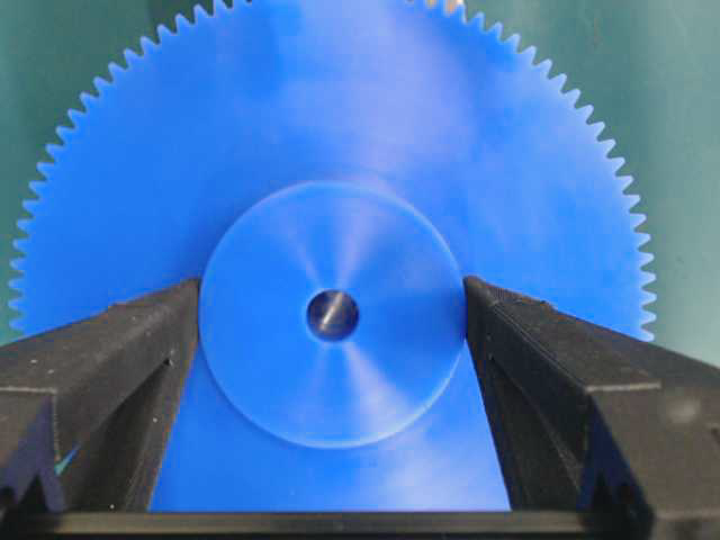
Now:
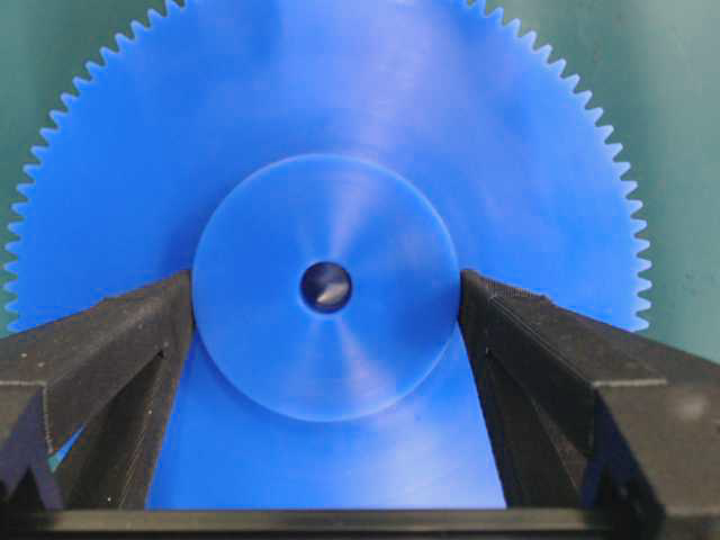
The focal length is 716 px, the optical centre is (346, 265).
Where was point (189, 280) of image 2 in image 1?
moved
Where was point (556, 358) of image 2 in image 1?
on the gripper
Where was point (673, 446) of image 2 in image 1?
on the gripper
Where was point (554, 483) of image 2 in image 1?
on the gripper
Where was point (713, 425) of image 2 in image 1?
on the gripper
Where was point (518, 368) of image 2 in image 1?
on the gripper
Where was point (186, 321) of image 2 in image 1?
moved
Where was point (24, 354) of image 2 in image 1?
on the gripper
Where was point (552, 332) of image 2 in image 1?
on the gripper
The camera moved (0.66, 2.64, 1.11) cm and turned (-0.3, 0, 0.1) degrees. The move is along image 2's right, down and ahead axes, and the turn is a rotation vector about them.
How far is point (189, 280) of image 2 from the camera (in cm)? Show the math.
Same point in image 1: it moved, so can't triangulate
Depth by eye ≈ 17.3 cm
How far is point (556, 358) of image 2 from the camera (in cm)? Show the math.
Same point in image 1: it moves with the camera, so can't triangulate
Depth by eye ≈ 11.2 cm
